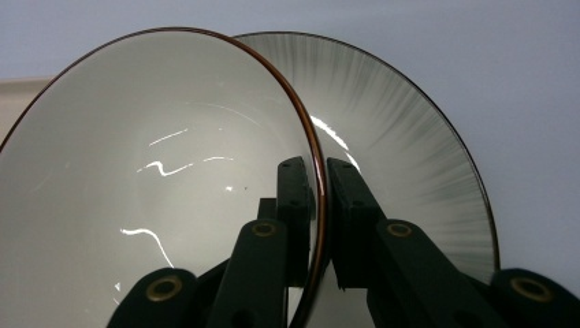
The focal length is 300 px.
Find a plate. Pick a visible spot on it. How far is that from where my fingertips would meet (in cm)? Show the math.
Where the fingertips would meet: at (313, 181), depth ≈ 11.2 cm
Plate: at (385, 130), depth ≈ 12.7 cm
Ahead = object depth - fingertip depth = 12.7 - 11.2 = 1.5 cm
Right of the fingertips ≈ 3.2 cm
Down from the fingertips ≈ -2.1 cm
Straight-line distance = √(ahead² + right² + down²) = √(1.5² + 3.2² + (-2.1)²) = 4.1 cm
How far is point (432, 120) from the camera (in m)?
0.115
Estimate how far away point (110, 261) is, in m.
0.153
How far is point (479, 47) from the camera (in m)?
0.137
